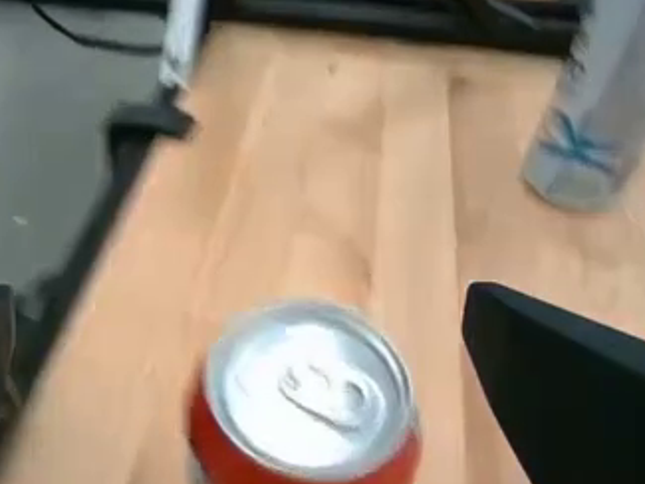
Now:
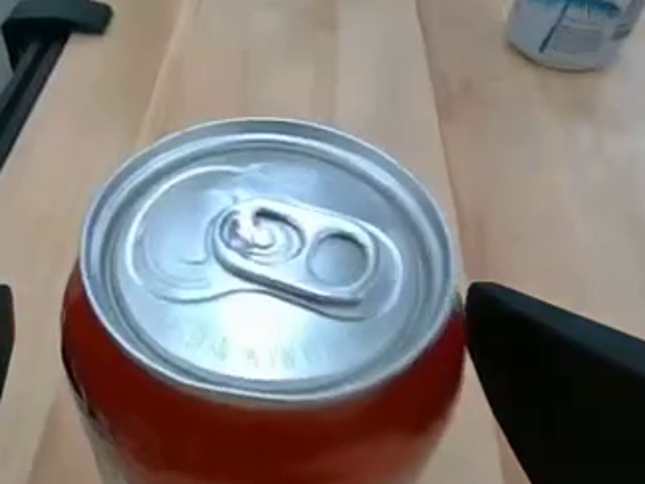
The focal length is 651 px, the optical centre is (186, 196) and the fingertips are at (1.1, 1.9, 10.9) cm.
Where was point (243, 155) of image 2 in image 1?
[302, 326]
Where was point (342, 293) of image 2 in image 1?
[347, 420]
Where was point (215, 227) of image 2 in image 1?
[283, 372]
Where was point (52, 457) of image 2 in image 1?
out of view
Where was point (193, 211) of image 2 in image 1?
[272, 360]
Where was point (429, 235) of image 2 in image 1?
[401, 386]
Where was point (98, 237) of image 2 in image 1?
[216, 366]
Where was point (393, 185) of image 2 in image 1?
[387, 354]
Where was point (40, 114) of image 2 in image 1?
[134, 211]
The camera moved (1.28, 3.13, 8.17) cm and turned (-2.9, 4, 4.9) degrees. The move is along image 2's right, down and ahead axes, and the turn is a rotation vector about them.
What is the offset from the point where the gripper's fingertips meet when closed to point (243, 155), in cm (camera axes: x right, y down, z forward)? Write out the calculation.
Same point in image 1: (302, 326)
Lens distortion: small
Without the rotation = (302, 326) rotated by (2.9, -4, -4.9) degrees = (264, 283)
Shift in y = 283 - 155 = 128 px
Pixels from centre = 283 - 196 = 87 px
Depth = (focal length · move down - pixels from centre · move ahead) / shift = (651 · 3.13 - 87 · 8.17) / 128 = (2037.63 - 710.79) / 128 = 1326.84 / 128 = 10.4 cm
Right of the camera = (x - centre x) · depth / focal length = (243 - 186) · 10.4 / 651 = 0.9 cm
Down from the camera = (y - centre y) · depth / focal length = (155 - 196) · 10.4 / 651 = -0.7 cm
Offset = (right, down, depth) - fingertips = (0.9, -0.7, 10.4) - (1.1, 1.9, 10.9) = (-0.2, -2.6, -0.5) cm
Between the fingers? no
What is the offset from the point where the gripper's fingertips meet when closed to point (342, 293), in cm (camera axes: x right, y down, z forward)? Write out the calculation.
Same point in image 1: (347, 420)
Lens distortion: small
Without the rotation = (347, 420) rotated by (2.9, -4, -4.9) degrees = (314, 369)
Shift in y = 369 - 293 = 76 px
Pixels from centre = 369 - 196 = 173 px
Depth = (focal length · move down - pixels from centre · move ahead) / shift = (651 · 3.13 - 173 · 8.17) / 76 = (2037.63 - 1413.41) / 76 = 624.22 / 76 = 8.2 cm
Right of the camera = (x - centre x) · depth / focal length = (342 - 186) · 8.2 / 651 = 2.0 cm
Down from the camera = (y - centre y) · depth / focal length = (293 - 196) · 8.2 / 651 = 1.2 cm
Offset = (right, down, depth) - fingertips = (2.0, 1.2, 8.2) - (1.1, 1.9, 10.9) = (0.9, -0.7, -2.7) cm
Between the fingers? maybe
